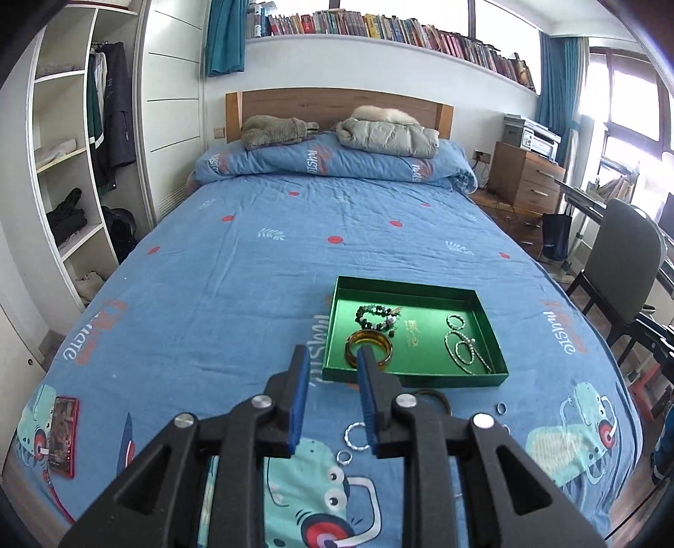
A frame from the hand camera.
- Is pixel (145, 229) further away from the camera than pixel (511, 319)?
- yes
- closest to cam between pixel (469, 309) and pixel (325, 377)? Tell me briefly.
- Pixel (325, 377) is the nearer one.
- quick check: pixel (480, 85) or pixel (535, 256) closer to cam? Tell me briefly.
- Pixel (480, 85) sits closer.
- Estimate depth: pixel (521, 162). Tell me briefly.
- It's about 1.29 metres away.
- Give me the direct distance from pixel (145, 229) to pixel (511, 319). Tell me briefly.
- About 1.72 metres, straight-line.
